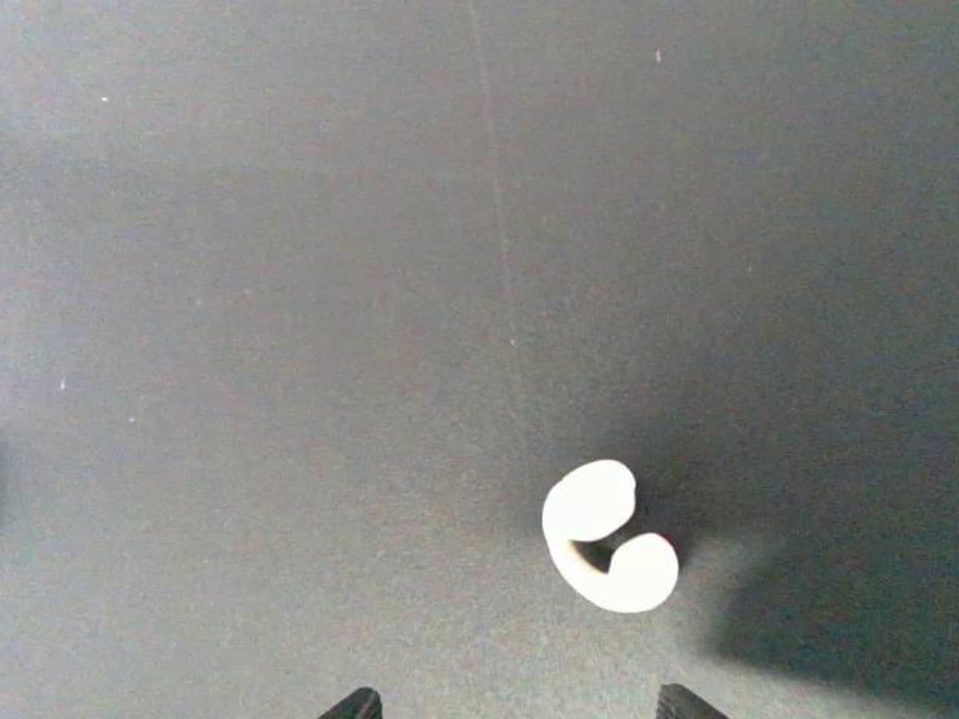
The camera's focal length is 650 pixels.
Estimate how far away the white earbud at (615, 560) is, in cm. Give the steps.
Real span ≈ 2.8 cm
Endpoints: (568, 473), (643, 610)
Span in pixels = √((643 − 568)² + (610 − 473)²) = 156 px
Distance = focal length × real span / span in pixels = 650 × 2.8 / 156 = 11.7 cm
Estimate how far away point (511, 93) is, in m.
0.150
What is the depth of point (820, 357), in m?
0.111
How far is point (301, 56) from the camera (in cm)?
19.2
